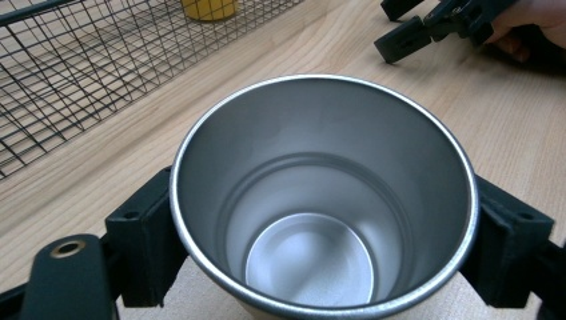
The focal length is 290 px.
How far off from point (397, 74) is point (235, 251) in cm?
21.1

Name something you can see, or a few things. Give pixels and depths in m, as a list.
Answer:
- steel cup (325,200): 0.116 m

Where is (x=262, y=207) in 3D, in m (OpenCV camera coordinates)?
(-0.008, 0.018, 0.111)

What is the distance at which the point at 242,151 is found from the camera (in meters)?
0.092

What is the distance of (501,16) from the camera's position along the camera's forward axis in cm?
21.7

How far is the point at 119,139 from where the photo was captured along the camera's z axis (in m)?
0.200

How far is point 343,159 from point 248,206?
1.48 inches

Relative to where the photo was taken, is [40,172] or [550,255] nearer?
[550,255]

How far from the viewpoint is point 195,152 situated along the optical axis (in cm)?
7.7

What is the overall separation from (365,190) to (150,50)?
0.257 m

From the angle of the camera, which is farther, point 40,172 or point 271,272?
point 40,172

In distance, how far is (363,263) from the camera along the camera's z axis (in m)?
0.108

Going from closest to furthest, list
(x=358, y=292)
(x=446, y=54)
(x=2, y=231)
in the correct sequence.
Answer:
(x=358, y=292), (x=2, y=231), (x=446, y=54)

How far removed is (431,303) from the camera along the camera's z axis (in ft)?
0.429

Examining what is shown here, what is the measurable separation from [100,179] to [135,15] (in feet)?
0.762

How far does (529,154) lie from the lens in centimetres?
18.7

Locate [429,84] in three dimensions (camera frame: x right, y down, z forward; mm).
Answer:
(119, -62, 235)

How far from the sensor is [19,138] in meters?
0.202
